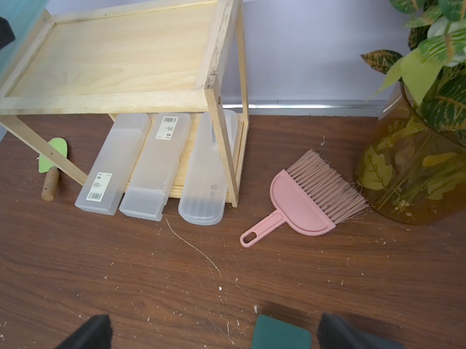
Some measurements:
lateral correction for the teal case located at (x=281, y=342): Right.
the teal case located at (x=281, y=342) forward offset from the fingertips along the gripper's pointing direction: 4.7 inches.
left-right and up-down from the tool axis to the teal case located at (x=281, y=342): Right: 3.7 inches, down: 7.5 inches.
